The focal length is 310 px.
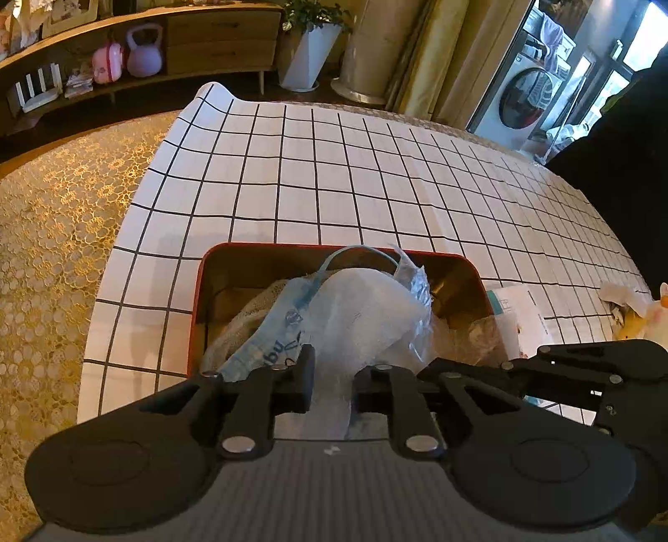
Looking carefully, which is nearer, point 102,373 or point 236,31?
point 102,373

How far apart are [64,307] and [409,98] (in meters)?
1.603

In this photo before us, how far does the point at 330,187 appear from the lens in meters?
0.317

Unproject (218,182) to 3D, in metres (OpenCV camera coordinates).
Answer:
(-0.112, -0.095, 0.288)

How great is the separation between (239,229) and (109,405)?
0.177 meters

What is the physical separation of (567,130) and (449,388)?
111.40 inches

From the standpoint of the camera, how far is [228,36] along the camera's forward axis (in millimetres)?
1008

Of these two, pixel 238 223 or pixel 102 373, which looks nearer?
pixel 102 373

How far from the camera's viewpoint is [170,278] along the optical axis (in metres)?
0.217

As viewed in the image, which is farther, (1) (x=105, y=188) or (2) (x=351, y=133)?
(2) (x=351, y=133)

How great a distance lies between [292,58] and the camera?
1.249m

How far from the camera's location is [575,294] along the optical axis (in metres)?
0.326

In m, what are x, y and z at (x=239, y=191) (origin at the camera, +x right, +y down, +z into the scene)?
(-0.089, -0.084, 0.287)

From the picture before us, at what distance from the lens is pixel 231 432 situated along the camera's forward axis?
2.40 inches

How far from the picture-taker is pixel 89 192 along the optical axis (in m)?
0.246

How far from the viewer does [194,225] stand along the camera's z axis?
25.2 centimetres

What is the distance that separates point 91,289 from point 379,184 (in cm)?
30.7

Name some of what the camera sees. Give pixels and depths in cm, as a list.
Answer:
- red tin [196, 317]: 15.2 cm
- grid-patterned desk [375, 175]: 34.8 cm
- red-rimmed tray [201, 292]: 16.2 cm
